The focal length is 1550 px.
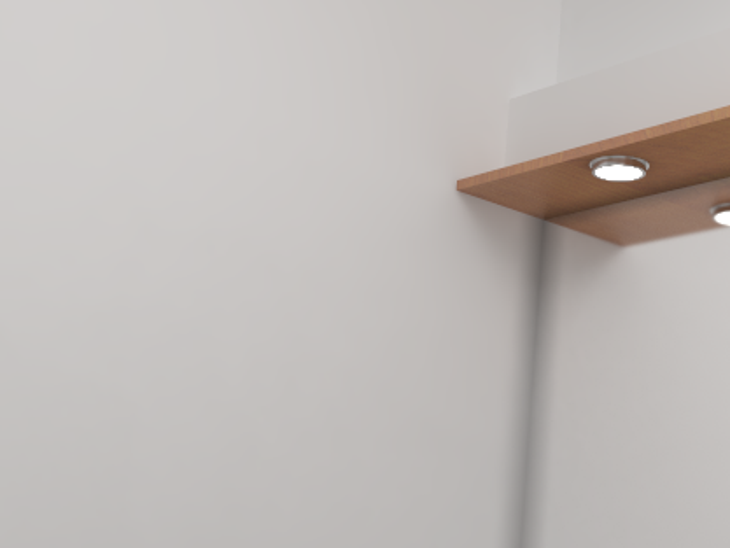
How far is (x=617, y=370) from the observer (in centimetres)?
321

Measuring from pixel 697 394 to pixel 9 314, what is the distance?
1.33 meters

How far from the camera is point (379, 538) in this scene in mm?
3052

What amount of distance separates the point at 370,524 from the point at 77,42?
1078 mm

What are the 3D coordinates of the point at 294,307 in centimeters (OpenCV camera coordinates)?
(-14, 6, 300)

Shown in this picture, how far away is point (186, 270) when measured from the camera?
2844 mm

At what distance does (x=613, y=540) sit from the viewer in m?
3.11

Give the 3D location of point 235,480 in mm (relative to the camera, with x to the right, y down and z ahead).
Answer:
(-239, 382, 2850)

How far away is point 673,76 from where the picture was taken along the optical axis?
10.2ft

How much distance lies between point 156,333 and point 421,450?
2.17 feet

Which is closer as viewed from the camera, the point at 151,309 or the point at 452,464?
the point at 151,309

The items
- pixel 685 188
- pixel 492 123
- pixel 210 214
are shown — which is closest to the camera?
pixel 210 214

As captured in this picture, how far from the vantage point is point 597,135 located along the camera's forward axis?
3.23m

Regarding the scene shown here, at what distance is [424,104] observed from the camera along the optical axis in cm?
329

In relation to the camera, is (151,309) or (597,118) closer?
(151,309)

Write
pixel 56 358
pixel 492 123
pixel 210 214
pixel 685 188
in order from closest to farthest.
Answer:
pixel 56 358
pixel 210 214
pixel 685 188
pixel 492 123

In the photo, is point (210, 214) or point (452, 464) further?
point (452, 464)

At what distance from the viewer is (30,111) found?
2682 mm

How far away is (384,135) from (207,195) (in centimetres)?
47

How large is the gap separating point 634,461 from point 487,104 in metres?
0.84

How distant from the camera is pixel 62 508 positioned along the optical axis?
2.61 m

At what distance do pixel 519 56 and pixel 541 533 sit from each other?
1041 mm

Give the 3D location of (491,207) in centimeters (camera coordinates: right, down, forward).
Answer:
(27, -14, 338)
